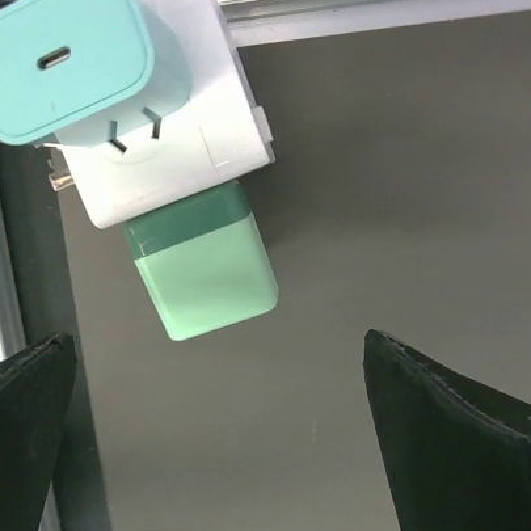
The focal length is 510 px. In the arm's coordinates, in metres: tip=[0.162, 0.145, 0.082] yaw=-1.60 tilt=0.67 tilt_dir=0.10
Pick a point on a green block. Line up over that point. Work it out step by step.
Green block: pixel (199, 257)
Going straight down, the gripper lands at: (225, 322)
Offset right in the picture ≈ -0.008 m
Offset up in the picture ≈ 0.023 m
Picture right, in the arm's axes = (cos(yaw), sin(yaw)) = (cos(-1.60), sin(-1.60)) = (-0.029, -1.000)
Picture up, in the arm's axes = (-sin(yaw), cos(yaw)) = (1.000, -0.029)
Move = offset right * picture right + offset up * picture up = -0.008 * (-0.029, -1.000) + 0.023 * (1.000, -0.029) = (0.023, 0.007) m
Target = tip + move = (0.162, 0.145) + (0.023, 0.007) = (0.185, 0.152) m
Length of the move = sqrt(0.023^2 + 0.007^2) = 0.024 m
Already lined up (within 0.02 m)? 0.024 >= 0.02, so no
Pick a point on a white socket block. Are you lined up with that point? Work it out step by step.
White socket block: pixel (211, 140)
Going straight down, the gripper lands at: (225, 322)
Offset right in the picture ≈ -0.002 m
Offset up in the picture ≈ 0.058 m
Picture right, in the arm's axes = (cos(yaw), sin(yaw)) = (cos(-1.60), sin(-1.60)) = (-0.029, -1.000)
Picture up, in the arm's axes = (-sin(yaw), cos(yaw)) = (1.000, -0.029)
Move = offset right * picture right + offset up * picture up = -0.002 * (-0.029, -1.000) + 0.058 * (1.000, -0.029) = (0.058, 0.000) m
Target = tip + move = (0.162, 0.145) + (0.058, 0.000) = (0.220, 0.145) m
Length of the move = sqrt(0.058^2 + 0.000^2) = 0.058 m
Lined up (within 0.02 m)? 0.058 >= 0.02, so no
